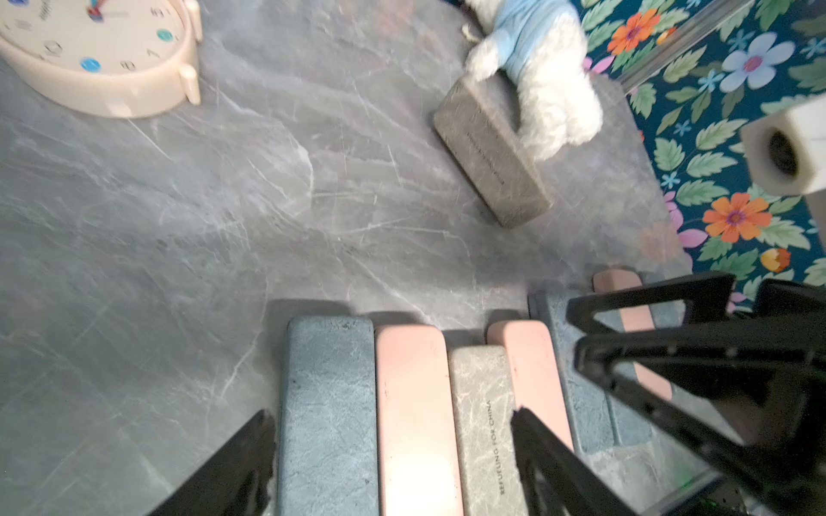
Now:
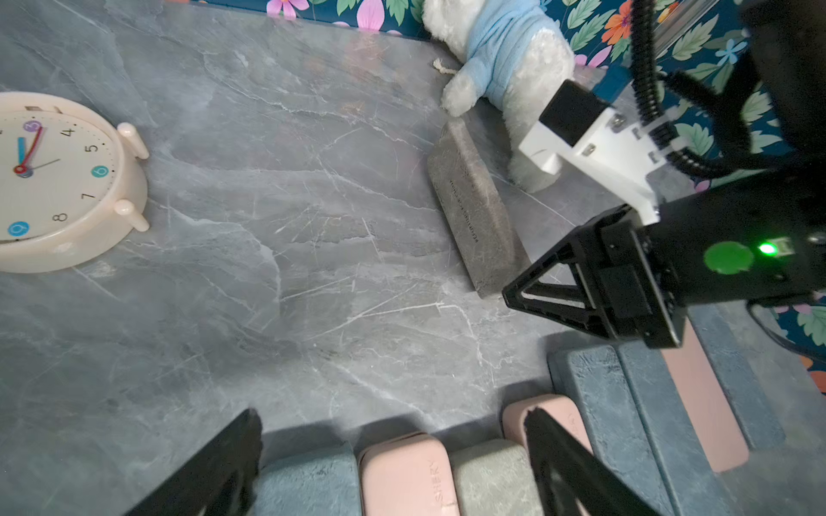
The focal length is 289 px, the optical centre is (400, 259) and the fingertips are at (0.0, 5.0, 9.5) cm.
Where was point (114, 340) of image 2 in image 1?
[164, 192]
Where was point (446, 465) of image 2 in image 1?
[443, 348]
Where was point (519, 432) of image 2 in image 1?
[501, 338]
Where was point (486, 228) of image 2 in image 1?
[514, 171]
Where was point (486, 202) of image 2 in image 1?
[513, 150]
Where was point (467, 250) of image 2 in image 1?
[490, 191]
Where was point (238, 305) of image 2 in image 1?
[275, 190]
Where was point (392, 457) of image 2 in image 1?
[401, 331]
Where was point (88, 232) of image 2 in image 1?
[153, 86]
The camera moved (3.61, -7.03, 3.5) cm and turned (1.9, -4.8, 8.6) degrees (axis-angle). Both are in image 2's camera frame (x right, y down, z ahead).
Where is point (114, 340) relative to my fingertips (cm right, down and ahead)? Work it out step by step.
Match in image 1: (164, 192)
Lens distortion: small, but non-square pixels can throw off triangulation
Depth by eye ≈ 21.0 cm
Right of the camera ≈ -20.8 cm
Down from the camera ≈ 5.6 cm
Offset = (right, down, depth) − fingertips = (-20.8, 5.6, 21.0) − (0.0, 5.0, 9.5) = (-20.8, 0.6, 11.5) cm
Between the fingers? no
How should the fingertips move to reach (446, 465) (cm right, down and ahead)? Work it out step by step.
Match in image 1: (443, 348)
Lens distortion: small
With the camera's turn undone = (443, 348) rotated by (-1.9, 4.8, -8.6) degrees = (483, 351)
Disparity in y = 351 − 465 = -114 px
Pixels from centre = 351 − 259 = 92 px
Depth = (focal length × move down − pixels from centre × move ahead) ÷ disparity = (289 × (-7.03) − 92 × 3.5) ÷ (-114) = (-2031.67 − 322) ÷ (-114) = -2353.67 ÷ (-114) = 20.6 cm
Right of the camera ≈ 3.3 cm
Down from the camera ≈ 13.8 cm
Offset = (right, down, depth) − fingertips = (3.3, 13.8, 20.6) − (0.0, 5.0, 9.5) = (3.3, 8.8, 11.1) cm
Between the fingers? no
